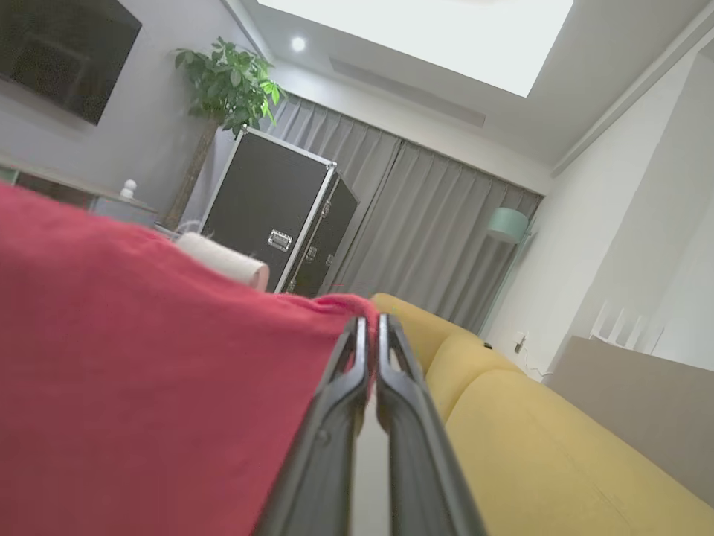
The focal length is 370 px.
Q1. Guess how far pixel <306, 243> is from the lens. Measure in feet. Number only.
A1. 8.3

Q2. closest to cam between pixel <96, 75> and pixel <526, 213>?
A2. pixel <96, 75>

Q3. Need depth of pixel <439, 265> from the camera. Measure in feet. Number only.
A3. 11.1

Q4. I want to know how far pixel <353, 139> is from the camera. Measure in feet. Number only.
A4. 11.9

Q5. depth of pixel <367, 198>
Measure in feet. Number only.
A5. 11.7

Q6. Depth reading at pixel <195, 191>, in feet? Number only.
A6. 11.1

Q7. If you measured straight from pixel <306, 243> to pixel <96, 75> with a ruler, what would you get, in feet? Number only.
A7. 5.2

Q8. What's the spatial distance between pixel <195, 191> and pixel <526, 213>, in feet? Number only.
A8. 9.8

